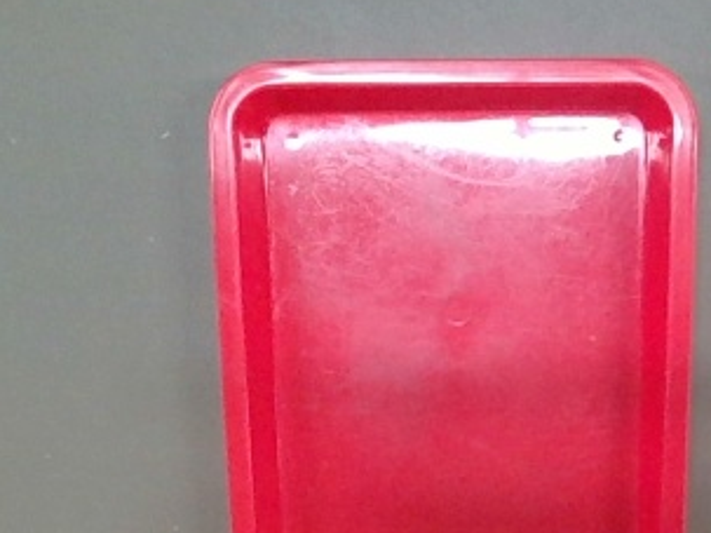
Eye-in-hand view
Please give distance of the tape at pixel x=414, y=334 from the spot at pixel x=308, y=423. I'd need a view that shows the tape, and this one doesn't.
Report the point-to-point distance between the spot at pixel x=383, y=341 and the tray at pixel x=451, y=351. 4.1 centimeters.
